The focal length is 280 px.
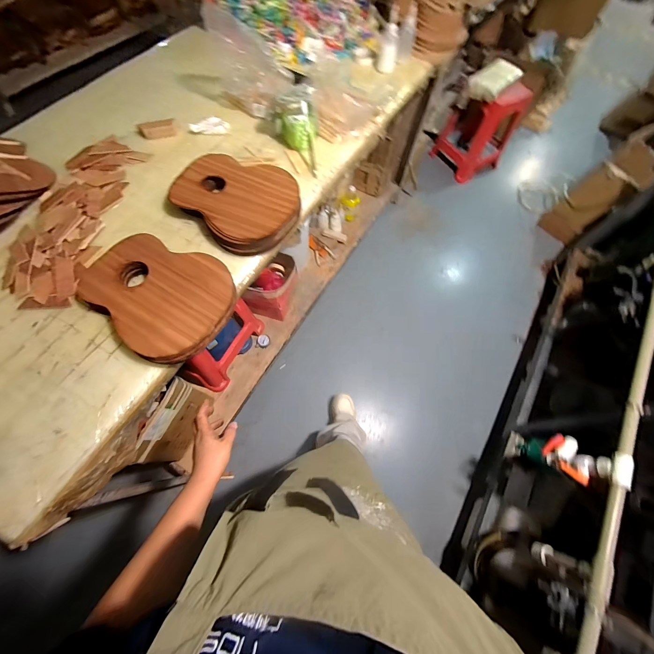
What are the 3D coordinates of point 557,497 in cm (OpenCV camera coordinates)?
(76.7, 56.7, 94.7)

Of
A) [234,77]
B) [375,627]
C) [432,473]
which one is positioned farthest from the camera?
[432,473]

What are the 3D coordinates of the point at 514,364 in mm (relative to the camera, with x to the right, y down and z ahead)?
(963, 192, 1463)

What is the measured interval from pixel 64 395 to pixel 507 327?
1.765m

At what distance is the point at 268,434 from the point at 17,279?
1041mm

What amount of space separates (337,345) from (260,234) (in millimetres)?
943

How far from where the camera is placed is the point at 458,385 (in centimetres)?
139.0

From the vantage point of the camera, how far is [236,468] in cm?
125.8

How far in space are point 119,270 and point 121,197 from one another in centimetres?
25.3

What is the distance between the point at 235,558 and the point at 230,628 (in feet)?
0.138

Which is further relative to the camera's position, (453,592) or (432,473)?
(432,473)

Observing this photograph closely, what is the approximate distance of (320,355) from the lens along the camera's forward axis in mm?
1505

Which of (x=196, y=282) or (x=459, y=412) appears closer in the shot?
(x=196, y=282)

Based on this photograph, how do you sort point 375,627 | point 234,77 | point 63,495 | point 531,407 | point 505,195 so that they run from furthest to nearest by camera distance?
point 505,195 > point 531,407 > point 234,77 > point 63,495 > point 375,627

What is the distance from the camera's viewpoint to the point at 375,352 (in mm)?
1522

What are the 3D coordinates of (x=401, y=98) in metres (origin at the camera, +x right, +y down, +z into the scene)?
(0.264, -0.812, 1.010)

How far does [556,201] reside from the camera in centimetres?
203.2

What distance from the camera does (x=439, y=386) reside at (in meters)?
1.396

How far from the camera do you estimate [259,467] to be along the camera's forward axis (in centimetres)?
130.6

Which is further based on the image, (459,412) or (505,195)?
(505,195)

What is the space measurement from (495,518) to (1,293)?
1.586m

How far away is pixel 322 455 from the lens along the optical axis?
0.742 m

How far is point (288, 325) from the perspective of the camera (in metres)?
1.382
